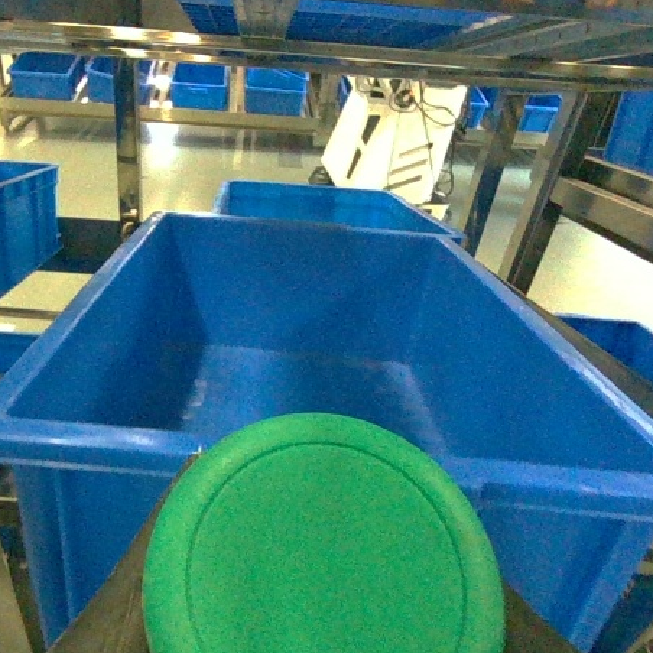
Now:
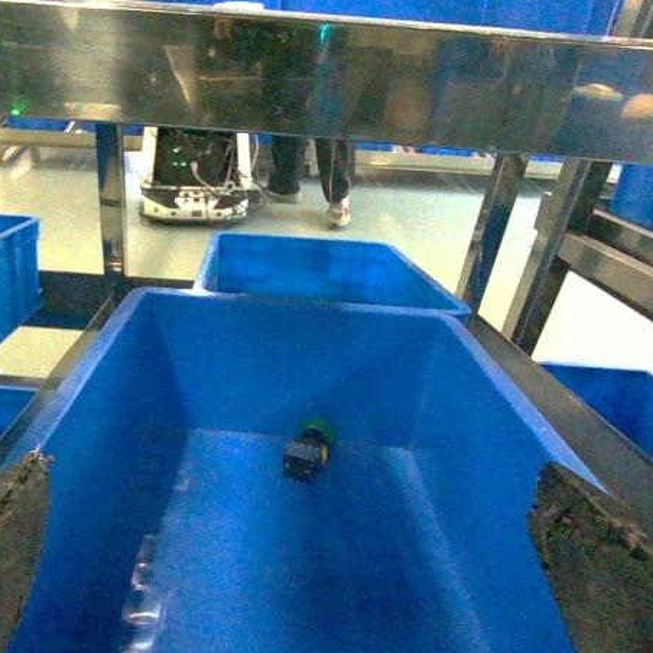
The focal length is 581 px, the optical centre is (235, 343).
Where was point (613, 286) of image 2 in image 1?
[606, 226]
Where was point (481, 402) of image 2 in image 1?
[470, 300]
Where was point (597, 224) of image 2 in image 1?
[589, 168]
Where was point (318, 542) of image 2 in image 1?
hidden
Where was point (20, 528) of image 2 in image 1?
on the gripper
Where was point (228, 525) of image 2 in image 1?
[243, 416]
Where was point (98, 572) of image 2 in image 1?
hidden
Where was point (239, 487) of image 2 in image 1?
[251, 389]
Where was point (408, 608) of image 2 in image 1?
hidden
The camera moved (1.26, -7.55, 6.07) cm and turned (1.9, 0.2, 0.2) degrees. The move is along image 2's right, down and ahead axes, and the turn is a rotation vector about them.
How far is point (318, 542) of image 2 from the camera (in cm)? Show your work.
In image 1: hidden, so can't triangulate
Depth ≈ 53.2 cm
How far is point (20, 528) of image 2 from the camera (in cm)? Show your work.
In image 1: it moves with the camera, so can't triangulate
Depth ≈ 8.6 cm
